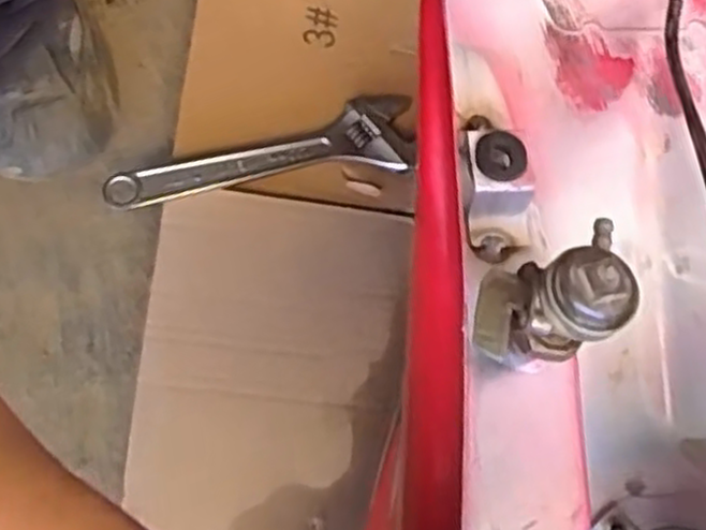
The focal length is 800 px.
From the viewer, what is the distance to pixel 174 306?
446 mm

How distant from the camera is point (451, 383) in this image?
0.287 meters

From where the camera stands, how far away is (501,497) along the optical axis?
28.0 cm

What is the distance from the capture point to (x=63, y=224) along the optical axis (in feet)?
1.578

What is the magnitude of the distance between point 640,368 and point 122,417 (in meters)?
0.276

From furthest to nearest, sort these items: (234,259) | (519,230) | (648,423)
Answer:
(234,259) > (648,423) > (519,230)

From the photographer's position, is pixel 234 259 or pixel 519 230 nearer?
pixel 519 230

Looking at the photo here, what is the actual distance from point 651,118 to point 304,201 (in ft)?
0.634

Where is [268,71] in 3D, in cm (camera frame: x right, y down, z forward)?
(-5.4, -12.3, 49.1)

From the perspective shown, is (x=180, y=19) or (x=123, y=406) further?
(x=180, y=19)

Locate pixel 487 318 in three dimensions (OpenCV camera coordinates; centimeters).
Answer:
(3.9, 1.5, 24.7)

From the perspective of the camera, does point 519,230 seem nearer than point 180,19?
Yes

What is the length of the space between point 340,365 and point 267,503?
83 millimetres

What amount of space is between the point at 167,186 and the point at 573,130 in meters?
0.219

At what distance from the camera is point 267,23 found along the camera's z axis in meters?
0.498

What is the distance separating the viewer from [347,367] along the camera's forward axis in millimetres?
467

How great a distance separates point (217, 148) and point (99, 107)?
81 millimetres

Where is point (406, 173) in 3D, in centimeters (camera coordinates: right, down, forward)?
(3.1, -5.7, 48.3)

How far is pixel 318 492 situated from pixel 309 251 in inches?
5.18

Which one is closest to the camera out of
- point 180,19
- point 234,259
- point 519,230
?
point 519,230

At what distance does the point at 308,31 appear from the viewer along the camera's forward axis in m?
0.501

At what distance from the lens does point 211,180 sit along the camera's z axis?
45.5 cm

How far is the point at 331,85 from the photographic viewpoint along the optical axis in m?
0.493
